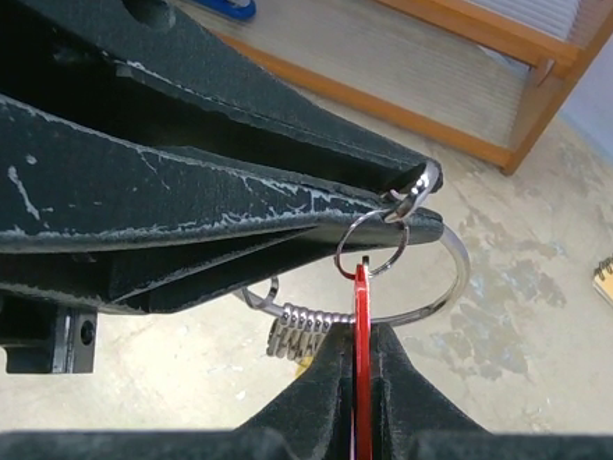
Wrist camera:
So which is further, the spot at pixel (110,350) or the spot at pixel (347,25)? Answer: The spot at pixel (347,25), it's more distant.
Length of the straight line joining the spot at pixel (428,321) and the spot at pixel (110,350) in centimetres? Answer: Straight line: 26.4 cm.
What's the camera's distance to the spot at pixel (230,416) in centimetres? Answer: Its depth is about 42.2 cm.
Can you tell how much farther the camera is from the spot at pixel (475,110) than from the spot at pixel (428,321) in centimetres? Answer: Just about 13.1 cm.
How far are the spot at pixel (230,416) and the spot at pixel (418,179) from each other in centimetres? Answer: Roughly 34.3 cm in a straight line.
